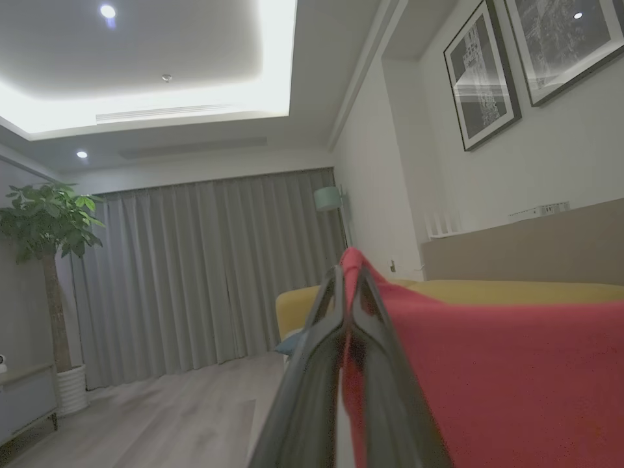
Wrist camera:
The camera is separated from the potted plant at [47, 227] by 2.75 meters.
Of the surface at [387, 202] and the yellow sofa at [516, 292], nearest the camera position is the yellow sofa at [516, 292].
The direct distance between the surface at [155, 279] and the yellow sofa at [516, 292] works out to 3.62 meters.
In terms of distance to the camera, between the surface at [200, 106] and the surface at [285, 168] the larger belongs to the surface at [285, 168].
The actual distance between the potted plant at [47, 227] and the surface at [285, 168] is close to 2.31 meters.
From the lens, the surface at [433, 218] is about 1.99 meters away.
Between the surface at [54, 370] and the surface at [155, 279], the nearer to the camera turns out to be the surface at [54, 370].
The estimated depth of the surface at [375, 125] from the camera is 2.42 meters.
